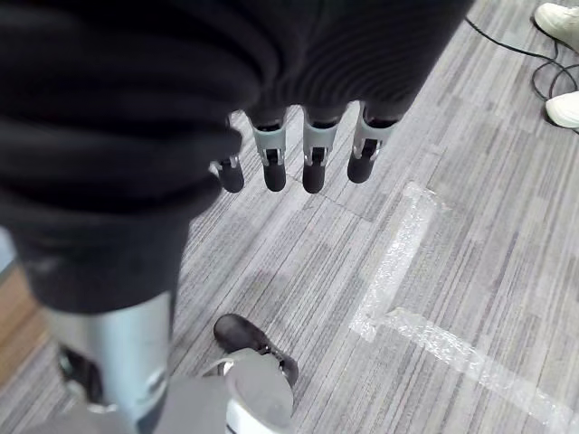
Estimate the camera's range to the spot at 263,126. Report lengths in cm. 11.9cm
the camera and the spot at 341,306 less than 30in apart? yep
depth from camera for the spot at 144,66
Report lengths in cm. 4.9cm
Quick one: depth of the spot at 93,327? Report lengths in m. 0.091m
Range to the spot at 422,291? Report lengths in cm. 60.4cm
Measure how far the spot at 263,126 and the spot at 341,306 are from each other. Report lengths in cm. 52.4cm
